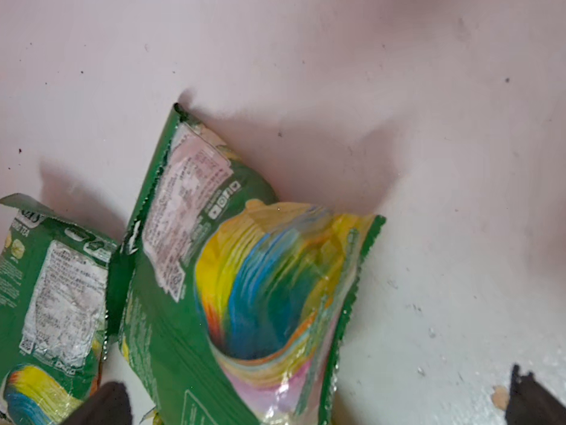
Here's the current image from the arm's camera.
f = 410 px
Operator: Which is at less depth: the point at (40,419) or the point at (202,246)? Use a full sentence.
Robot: Of the two, the point at (40,419) and the point at (202,246), the one nearest the camera is the point at (202,246).
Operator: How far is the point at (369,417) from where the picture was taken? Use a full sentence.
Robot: From the look of it, the point at (369,417) is 17.1 cm from the camera.
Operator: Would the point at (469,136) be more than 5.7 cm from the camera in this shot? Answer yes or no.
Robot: yes
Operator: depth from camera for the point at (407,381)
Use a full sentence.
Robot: In this image, the depth of the point at (407,381) is roughly 15.5 cm.
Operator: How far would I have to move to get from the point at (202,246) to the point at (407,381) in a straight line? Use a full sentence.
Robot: In the real scene, the point at (202,246) and the point at (407,381) are separated by 9.0 cm, point to point.
